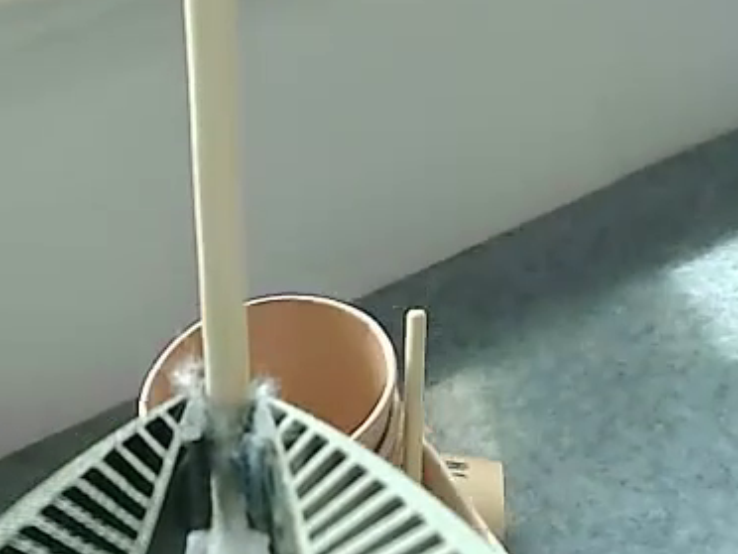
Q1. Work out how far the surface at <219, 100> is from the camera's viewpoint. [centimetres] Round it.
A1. 11 cm

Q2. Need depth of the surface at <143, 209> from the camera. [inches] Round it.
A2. 19 in

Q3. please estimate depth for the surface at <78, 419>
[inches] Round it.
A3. 21 in

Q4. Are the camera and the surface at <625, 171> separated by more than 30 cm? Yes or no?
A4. yes

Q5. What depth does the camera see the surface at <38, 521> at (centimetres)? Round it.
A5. 10 cm

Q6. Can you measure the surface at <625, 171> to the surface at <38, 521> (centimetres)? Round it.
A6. 62 cm

